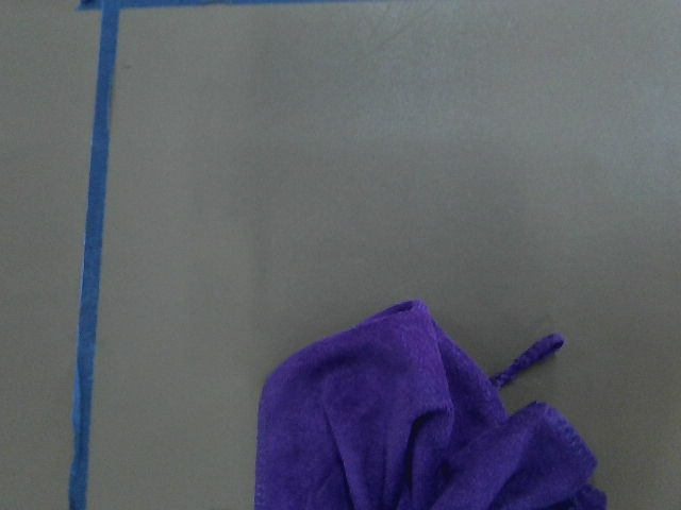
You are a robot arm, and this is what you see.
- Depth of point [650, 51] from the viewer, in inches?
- 9.4 inches.
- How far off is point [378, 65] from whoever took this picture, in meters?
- 0.249 meters.
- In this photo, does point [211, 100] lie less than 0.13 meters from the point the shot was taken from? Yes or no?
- No.
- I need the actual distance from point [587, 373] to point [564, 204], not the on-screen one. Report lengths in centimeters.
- 8.1 centimeters.
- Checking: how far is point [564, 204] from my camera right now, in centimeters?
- 23.7 centimeters.
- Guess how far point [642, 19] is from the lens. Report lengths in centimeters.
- 24.0 centimeters.
